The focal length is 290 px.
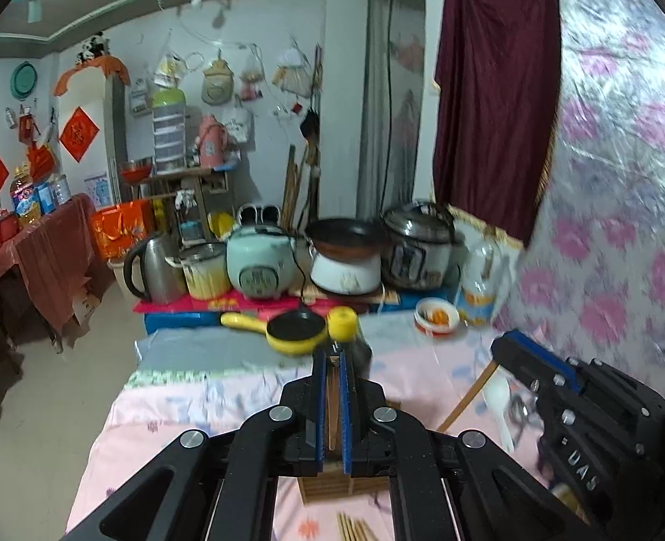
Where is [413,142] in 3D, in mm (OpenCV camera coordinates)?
(646, -1031, 2074)

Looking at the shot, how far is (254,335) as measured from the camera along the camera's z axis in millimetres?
726

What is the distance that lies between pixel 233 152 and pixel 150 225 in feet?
2.611

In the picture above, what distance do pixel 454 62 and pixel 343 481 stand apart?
45.90 inches

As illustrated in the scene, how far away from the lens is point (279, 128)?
6.595 feet

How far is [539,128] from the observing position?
0.473m

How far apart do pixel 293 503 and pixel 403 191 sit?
224.8cm

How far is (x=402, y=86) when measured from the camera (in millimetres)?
1870

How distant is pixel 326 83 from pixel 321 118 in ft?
0.920

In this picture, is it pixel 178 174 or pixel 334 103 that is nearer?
pixel 178 174

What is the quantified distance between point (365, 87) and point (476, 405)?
2.102 meters

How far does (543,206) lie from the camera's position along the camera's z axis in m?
0.529

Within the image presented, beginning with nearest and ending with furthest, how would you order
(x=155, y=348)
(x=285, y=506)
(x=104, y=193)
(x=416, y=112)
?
(x=285, y=506) → (x=155, y=348) → (x=104, y=193) → (x=416, y=112)

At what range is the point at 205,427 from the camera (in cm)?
43.0

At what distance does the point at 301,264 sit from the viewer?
3.077 feet

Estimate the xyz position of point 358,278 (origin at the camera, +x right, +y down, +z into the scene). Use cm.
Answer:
(7.7, 2.4, 83.8)

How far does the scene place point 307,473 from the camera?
2.58 inches

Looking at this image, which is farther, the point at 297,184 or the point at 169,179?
the point at 297,184

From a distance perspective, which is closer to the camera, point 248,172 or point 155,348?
point 155,348

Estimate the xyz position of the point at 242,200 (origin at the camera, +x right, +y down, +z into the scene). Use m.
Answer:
(-0.737, -0.574, 2.215)

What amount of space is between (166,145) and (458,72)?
5.742 feet

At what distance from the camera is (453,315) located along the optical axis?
0.694m

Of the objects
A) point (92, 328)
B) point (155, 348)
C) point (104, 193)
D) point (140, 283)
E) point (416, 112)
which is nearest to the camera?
point (155, 348)
